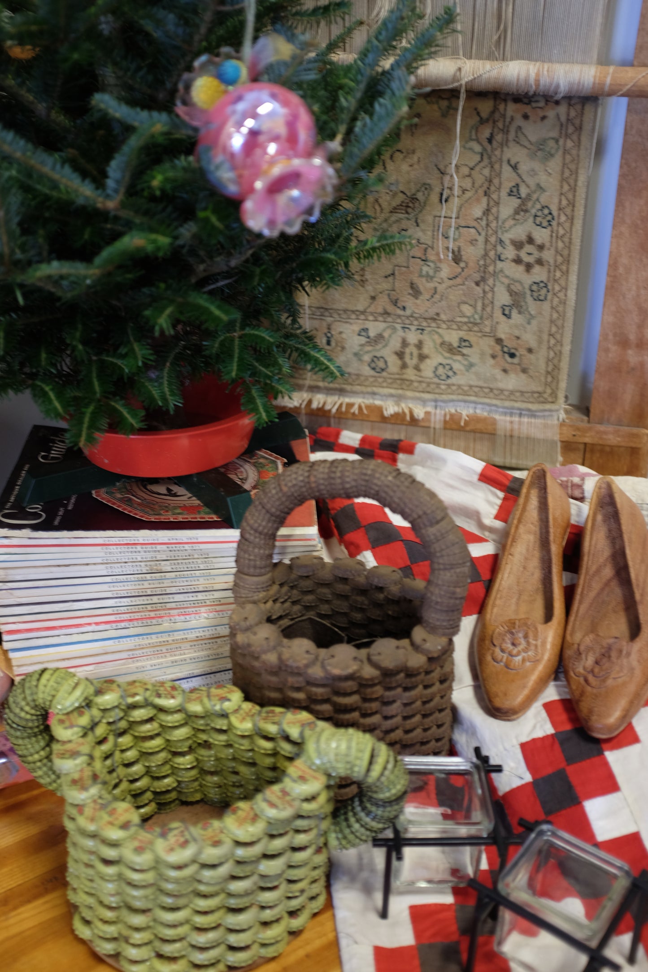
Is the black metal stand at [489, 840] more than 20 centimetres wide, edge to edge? nope
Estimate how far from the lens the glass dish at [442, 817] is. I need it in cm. 83.8
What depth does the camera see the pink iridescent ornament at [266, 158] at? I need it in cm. 71.1
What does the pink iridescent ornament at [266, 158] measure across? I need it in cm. 7.8
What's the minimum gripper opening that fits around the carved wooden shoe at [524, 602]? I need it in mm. 77
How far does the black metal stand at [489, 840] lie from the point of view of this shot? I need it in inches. 31.9
